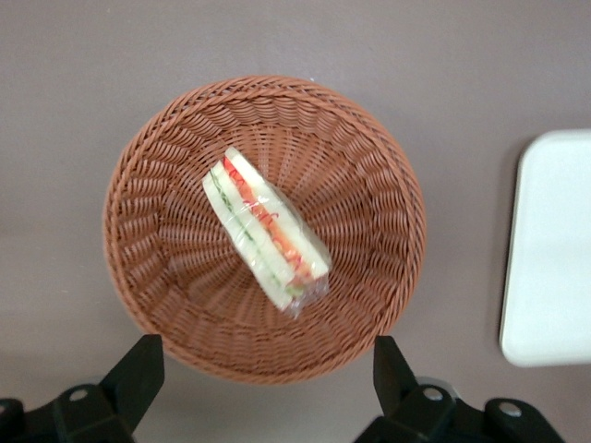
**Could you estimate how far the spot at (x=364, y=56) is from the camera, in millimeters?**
343 mm

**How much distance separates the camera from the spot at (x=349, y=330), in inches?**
14.6 in

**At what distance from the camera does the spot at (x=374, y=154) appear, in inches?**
12.5 in

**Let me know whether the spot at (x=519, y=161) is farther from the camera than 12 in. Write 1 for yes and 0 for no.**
1

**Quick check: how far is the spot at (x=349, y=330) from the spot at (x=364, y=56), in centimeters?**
27.3 cm

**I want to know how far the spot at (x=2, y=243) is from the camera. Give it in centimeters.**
37.0 cm

